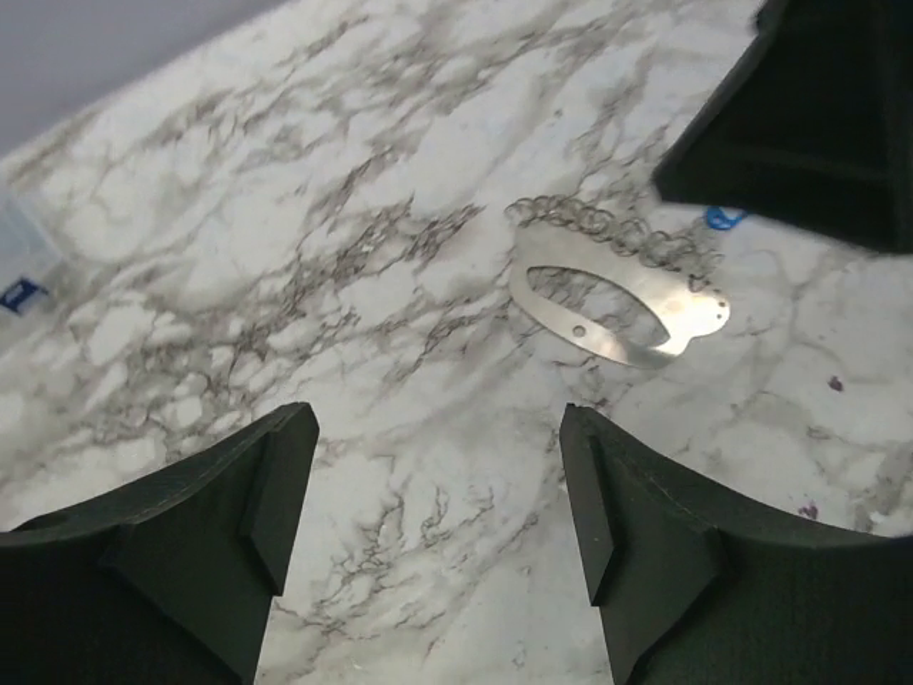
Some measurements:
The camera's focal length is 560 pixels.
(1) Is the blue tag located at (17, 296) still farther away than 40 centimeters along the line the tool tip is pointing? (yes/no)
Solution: no
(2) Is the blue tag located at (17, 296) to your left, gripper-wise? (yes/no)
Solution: yes
